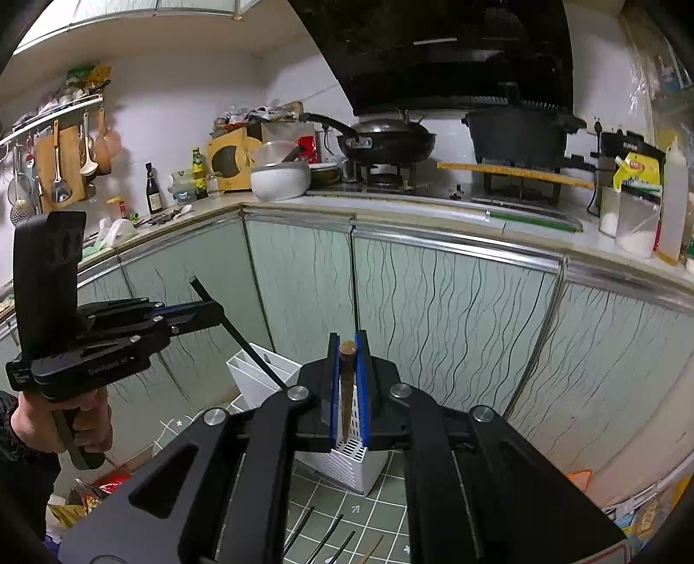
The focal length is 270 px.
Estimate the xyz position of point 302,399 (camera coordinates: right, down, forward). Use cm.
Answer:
(-1.3, 3.8, 7.7)

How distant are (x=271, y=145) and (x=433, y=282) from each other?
1.967 feet

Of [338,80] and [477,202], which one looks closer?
[477,202]

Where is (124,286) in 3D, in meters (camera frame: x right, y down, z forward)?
(-0.622, 0.027, 0.564)

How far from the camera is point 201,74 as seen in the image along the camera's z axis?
959mm

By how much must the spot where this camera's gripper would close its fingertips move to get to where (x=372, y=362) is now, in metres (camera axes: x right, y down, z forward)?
(0.010, -0.003, -0.028)

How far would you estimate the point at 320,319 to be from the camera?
2.642 ft

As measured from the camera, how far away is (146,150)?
2.938 feet

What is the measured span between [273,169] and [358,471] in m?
0.72

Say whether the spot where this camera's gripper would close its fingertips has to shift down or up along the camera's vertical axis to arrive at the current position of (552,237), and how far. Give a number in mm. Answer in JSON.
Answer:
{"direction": "up", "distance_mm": 103}

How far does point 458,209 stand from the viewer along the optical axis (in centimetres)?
48.8

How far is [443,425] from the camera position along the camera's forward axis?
0.209 ft

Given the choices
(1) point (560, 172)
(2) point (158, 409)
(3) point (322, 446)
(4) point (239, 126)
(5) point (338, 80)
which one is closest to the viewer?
(3) point (322, 446)

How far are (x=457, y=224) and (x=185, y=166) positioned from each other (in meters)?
1.27

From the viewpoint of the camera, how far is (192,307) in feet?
0.54

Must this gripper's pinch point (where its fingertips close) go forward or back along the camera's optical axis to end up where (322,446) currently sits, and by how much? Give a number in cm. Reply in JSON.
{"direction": "back", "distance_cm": 6.3}

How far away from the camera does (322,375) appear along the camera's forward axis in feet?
0.30

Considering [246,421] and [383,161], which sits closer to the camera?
[246,421]

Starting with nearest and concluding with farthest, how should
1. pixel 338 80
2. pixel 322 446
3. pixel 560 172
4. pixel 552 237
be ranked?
1. pixel 322 446
2. pixel 552 237
3. pixel 560 172
4. pixel 338 80

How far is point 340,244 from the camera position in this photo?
0.63 metres

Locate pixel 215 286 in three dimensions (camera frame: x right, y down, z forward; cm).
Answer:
(-43.5, 3.0, 83.2)

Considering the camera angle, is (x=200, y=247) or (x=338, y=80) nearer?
(x=200, y=247)

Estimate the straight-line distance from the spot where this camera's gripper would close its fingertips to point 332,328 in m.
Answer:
0.67

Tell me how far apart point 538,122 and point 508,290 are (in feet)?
1.35

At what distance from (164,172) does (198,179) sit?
18.8 centimetres

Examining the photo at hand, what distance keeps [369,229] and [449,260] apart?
185mm

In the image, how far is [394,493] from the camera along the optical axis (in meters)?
0.31
